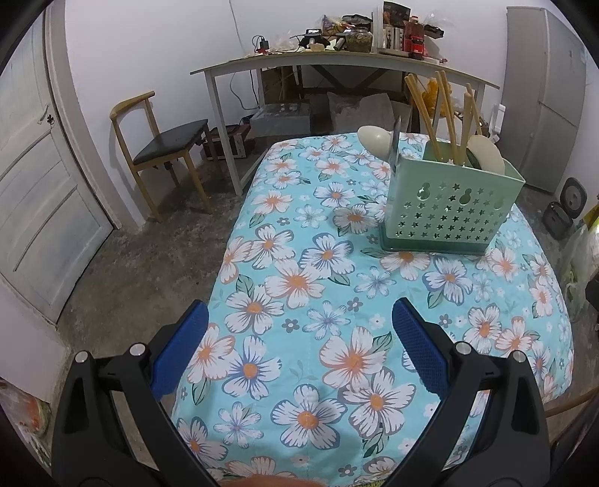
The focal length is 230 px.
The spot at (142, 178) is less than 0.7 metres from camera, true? no
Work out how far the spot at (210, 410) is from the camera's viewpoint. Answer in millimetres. ~171 millimetres
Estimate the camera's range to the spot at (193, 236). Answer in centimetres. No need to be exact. ~106 centimetres
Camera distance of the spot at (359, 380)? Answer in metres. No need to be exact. ~0.19 metres
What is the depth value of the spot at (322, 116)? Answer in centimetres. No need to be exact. ~122 centimetres
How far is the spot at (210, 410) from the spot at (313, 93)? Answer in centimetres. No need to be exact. ~195 centimetres
